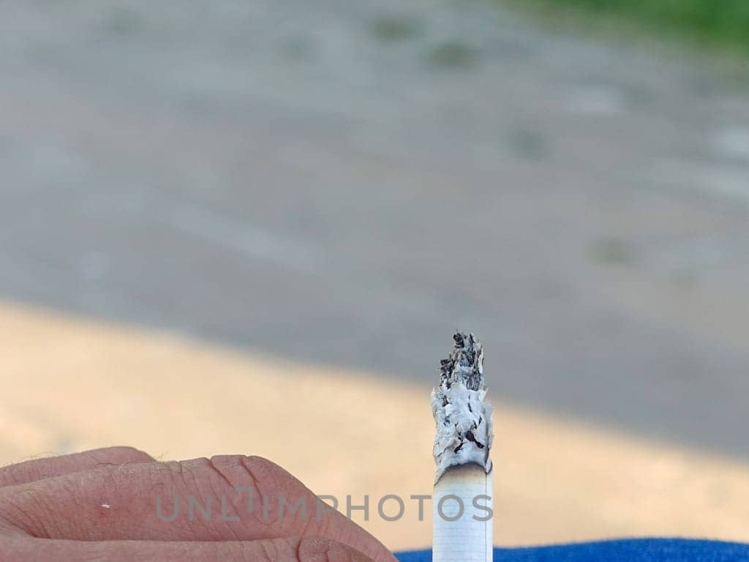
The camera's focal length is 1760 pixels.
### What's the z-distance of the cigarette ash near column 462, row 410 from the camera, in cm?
~23.2 cm.

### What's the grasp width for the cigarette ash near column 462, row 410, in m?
~0.008 m.

